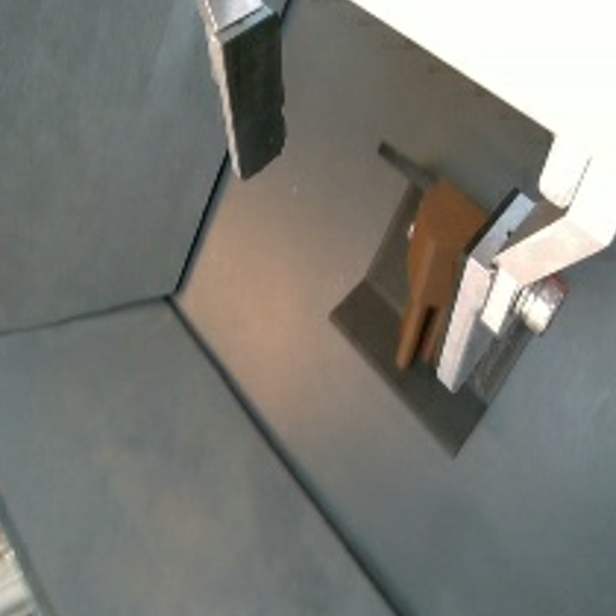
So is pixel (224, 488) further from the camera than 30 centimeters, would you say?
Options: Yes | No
Yes

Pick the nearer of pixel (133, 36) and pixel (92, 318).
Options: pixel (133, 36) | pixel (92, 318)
pixel (133, 36)

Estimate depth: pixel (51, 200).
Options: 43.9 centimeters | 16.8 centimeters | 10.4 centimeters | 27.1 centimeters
43.9 centimeters

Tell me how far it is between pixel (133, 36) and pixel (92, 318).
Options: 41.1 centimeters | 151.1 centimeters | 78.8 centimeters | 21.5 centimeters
21.5 centimeters

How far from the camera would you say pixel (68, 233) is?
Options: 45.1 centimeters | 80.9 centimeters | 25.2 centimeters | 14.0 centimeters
45.1 centimeters

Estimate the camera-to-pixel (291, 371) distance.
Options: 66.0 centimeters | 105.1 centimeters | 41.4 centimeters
41.4 centimeters

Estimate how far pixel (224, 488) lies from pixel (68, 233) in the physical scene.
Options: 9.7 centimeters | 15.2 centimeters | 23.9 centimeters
23.9 centimeters

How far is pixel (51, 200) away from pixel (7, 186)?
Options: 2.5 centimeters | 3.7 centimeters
3.7 centimeters

